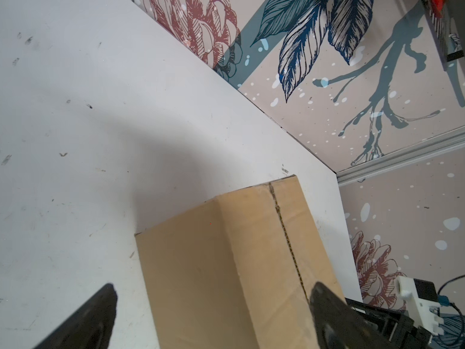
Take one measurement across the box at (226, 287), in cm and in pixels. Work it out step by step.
Physical size ~ 20.1 cm
Endpoints: (150, 307), (329, 261)
Size in the image = sqrt((329 - 150)**2 + (307 - 261)**2) = 185 px
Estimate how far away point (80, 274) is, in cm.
21.1
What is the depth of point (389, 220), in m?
0.66
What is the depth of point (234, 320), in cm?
13.4
